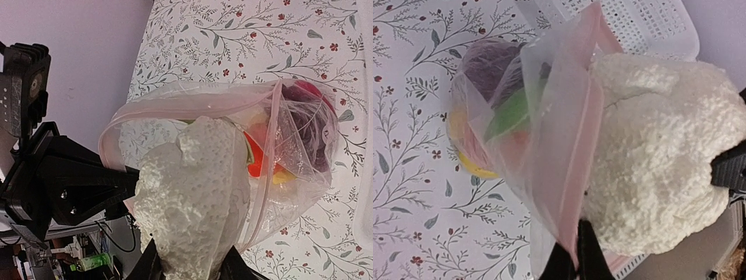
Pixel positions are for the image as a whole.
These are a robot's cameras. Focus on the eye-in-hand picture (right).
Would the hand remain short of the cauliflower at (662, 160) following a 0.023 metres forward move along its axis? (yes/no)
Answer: No
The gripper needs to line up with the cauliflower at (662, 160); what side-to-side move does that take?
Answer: Right: 0.034 metres
